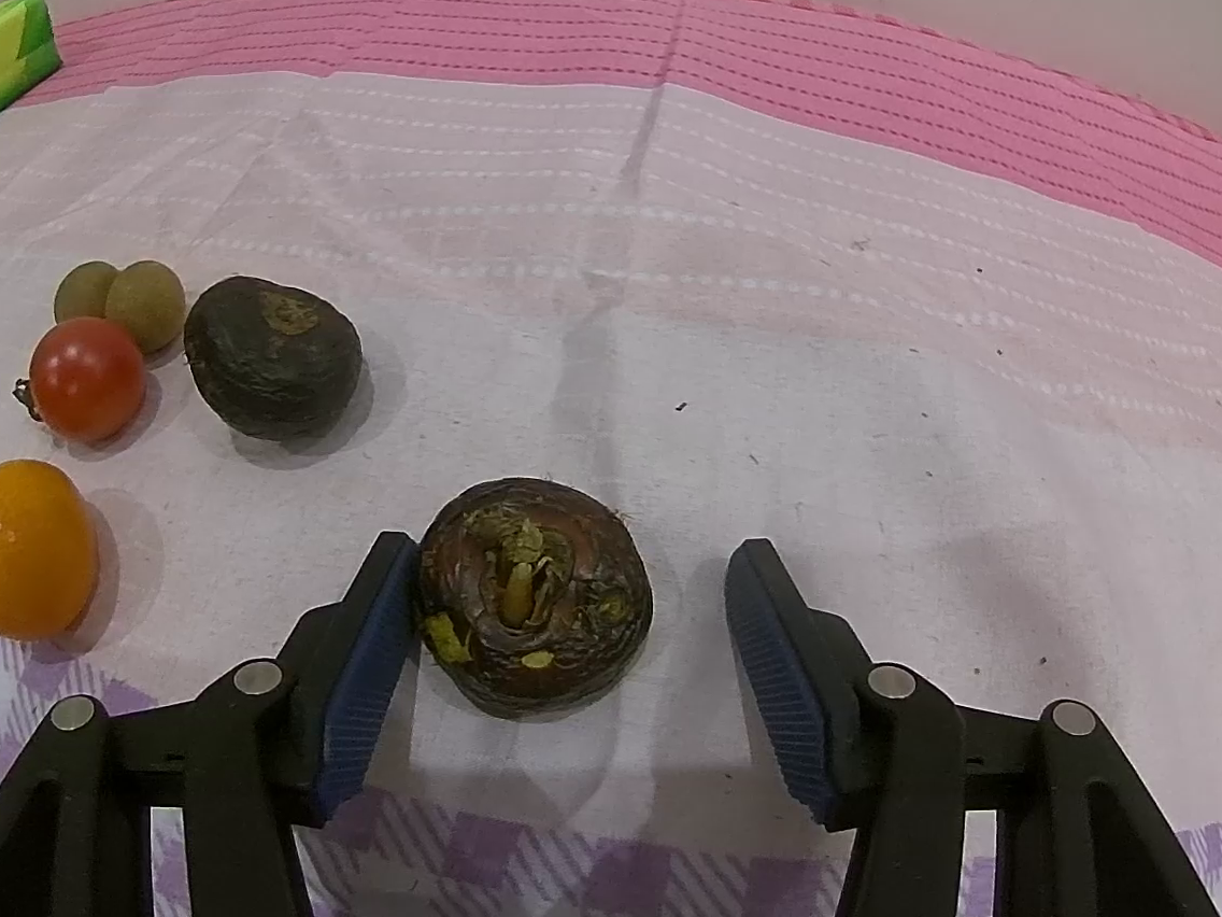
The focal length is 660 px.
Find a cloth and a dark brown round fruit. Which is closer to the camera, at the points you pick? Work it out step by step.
Cloth: at (942, 318), depth ≈ 16.9 cm
Dark brown round fruit: at (536, 600), depth ≈ 9.7 cm
Compare the depths: 9.7 < 16.9
Answer: dark brown round fruit
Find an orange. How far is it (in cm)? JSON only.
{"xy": [22, 551], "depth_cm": 9.0}
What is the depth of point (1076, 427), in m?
0.14
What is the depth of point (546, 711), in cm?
10.6
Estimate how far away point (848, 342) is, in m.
0.16
